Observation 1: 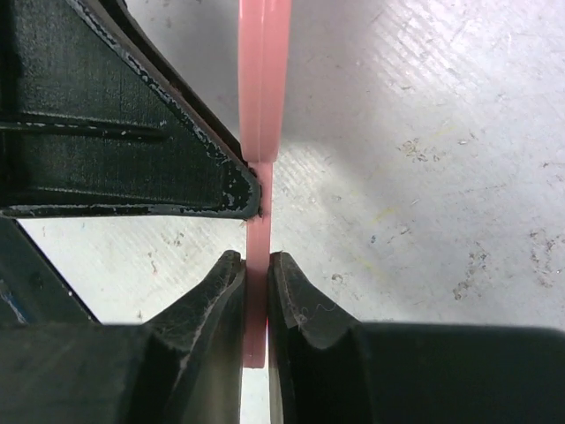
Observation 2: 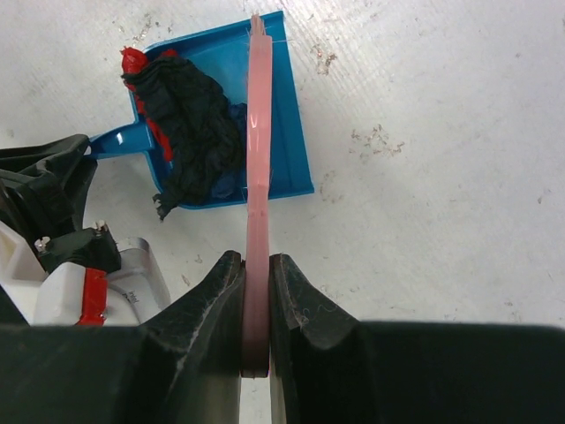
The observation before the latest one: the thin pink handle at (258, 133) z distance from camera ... 11.2 cm
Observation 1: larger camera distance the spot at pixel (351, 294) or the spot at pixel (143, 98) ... the spot at pixel (351, 294)
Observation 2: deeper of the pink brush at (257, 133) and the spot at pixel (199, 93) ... the spot at pixel (199, 93)
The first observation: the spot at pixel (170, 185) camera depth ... 11.0 cm
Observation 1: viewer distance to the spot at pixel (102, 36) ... 9.3 cm
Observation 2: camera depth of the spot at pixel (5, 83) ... 28.7 cm
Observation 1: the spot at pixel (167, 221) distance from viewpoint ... 24.8 cm
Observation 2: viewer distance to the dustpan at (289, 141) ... 28.2 cm
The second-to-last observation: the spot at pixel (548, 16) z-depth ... 16.4 cm
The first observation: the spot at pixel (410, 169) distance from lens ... 19.5 cm
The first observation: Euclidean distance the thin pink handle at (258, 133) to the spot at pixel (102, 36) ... 4.7 cm
